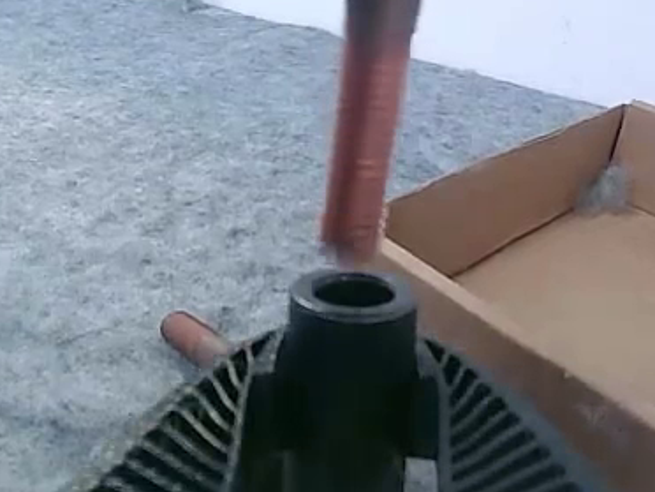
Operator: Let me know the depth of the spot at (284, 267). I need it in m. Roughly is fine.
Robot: 0.27
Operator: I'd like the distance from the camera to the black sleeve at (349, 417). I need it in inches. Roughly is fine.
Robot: 5
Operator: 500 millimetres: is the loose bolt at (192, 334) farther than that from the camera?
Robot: no
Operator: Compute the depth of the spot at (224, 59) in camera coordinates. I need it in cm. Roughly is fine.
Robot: 44
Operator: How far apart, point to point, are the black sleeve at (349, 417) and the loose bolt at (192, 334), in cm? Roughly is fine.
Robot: 11
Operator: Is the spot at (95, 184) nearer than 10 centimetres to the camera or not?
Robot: no
